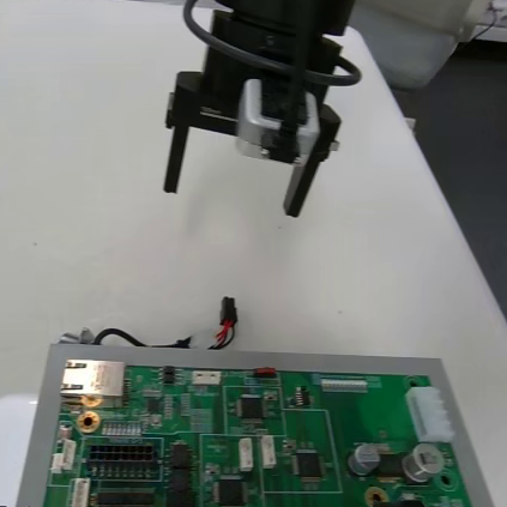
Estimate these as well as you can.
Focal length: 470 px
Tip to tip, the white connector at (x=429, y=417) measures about 2.4 cm.
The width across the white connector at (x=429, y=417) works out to 1.5 cm.
